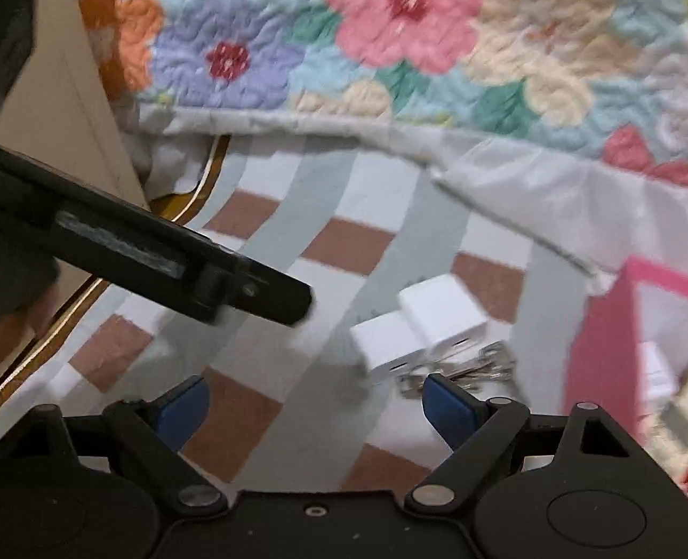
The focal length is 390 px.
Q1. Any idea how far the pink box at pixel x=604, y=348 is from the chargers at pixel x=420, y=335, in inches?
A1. 5.1 in.

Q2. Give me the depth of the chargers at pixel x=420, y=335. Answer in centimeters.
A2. 27.4 cm.

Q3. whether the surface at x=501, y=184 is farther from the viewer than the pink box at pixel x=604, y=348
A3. Yes.

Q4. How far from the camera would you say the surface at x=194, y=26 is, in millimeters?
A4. 331 mm.

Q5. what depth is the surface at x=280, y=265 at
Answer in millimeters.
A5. 367 mm.

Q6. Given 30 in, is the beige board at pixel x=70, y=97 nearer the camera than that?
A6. Yes.

